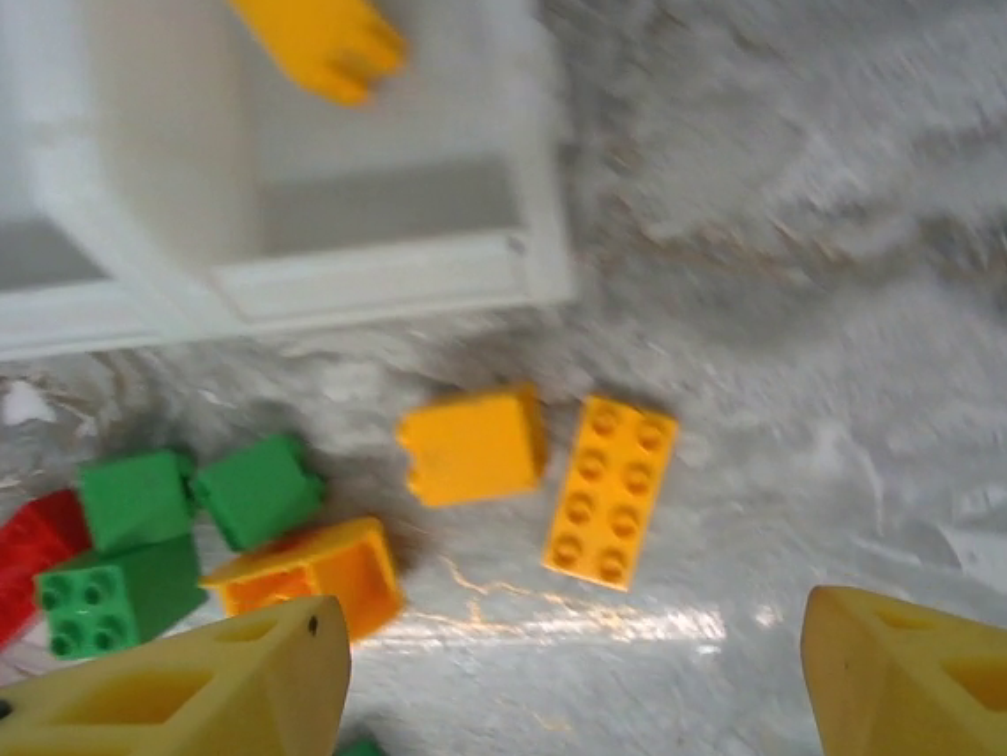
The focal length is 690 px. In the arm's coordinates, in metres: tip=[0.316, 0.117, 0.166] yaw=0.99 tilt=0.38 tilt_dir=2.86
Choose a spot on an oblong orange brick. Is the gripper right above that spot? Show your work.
Oblong orange brick: at (610, 491)
Spot straight below the gripper: (622, 437)
Error right in the image ≈ -0.004 m
Error up in the image ≈ -0.019 m
Image right, in the arm's axes = (cos(yaw), sin(yaw)) = (cos(0.99), sin(0.99)) = (0.549, 0.836)
Image up, in the arm's axes = (-sin(yaw), cos(yaw)) = (-0.836, 0.549)
Move = error right · image right + error up · image up = -0.004 · (0.549, 0.836) + (-0.019) · (-0.836, 0.549) = (0.014, -0.014) m
New position = tip + move = (0.316, 0.117) + (0.014, -0.014) = (0.330, 0.103) m
Length of the move = √(0.014² + (-0.014)²) = 0.01980 m
Lined up (within 0.02 m)? 0.01980 < 0.02, so yes
